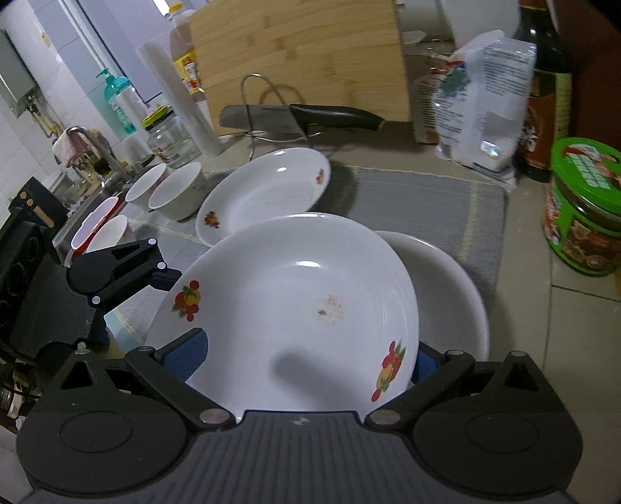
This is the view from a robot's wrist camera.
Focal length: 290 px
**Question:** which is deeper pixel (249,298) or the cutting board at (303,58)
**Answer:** I'd go with the cutting board at (303,58).

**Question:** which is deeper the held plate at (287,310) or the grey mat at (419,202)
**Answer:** I'd go with the grey mat.

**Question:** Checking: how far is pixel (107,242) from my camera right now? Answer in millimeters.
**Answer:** Somewhere near 454 mm.

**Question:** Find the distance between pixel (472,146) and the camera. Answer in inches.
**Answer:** I'd estimate 9.6 in.

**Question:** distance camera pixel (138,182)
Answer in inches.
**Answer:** Its depth is about 21.0 in.

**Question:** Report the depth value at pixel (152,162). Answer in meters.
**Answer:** Depth: 0.781 m.

